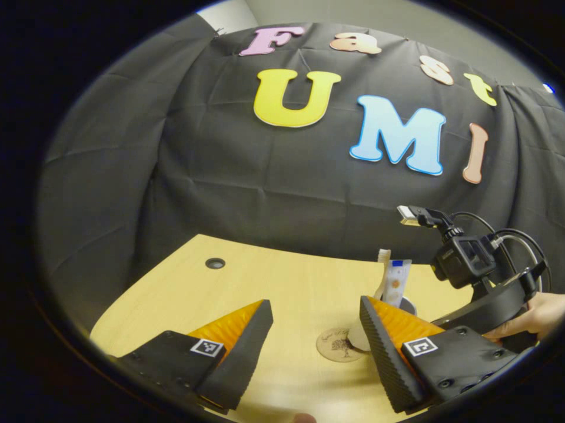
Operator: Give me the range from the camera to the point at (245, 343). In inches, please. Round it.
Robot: 3 inches.
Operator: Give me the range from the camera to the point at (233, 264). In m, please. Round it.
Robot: 0.55 meters.
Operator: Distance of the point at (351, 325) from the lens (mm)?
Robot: 330 millimeters.
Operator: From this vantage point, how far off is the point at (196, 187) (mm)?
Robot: 831 millimeters.
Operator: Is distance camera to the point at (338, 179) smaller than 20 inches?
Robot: No.
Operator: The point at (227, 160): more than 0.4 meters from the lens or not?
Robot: Yes.
